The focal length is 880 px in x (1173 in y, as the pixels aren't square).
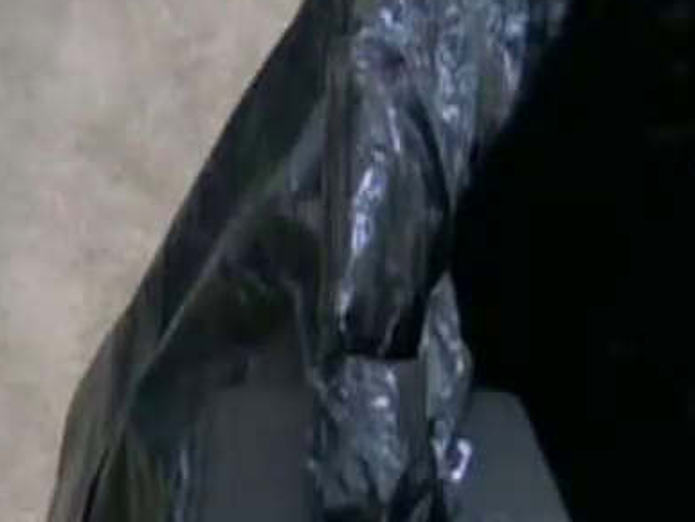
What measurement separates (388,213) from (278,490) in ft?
0.101

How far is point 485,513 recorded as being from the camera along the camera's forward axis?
92 millimetres

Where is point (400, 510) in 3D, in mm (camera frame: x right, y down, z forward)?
(6, 20, 91)

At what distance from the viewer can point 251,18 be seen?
40.67 inches

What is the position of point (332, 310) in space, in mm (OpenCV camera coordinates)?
(-2, 4, 101)

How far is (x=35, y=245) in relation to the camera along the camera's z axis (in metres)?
0.684

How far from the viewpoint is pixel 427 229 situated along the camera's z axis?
0.112m

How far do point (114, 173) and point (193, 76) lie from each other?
0.566 feet

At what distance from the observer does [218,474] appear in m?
0.093

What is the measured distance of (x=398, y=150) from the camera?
0.113 meters

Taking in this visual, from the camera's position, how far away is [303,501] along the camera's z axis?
3.52 inches

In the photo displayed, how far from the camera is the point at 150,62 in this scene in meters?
0.896
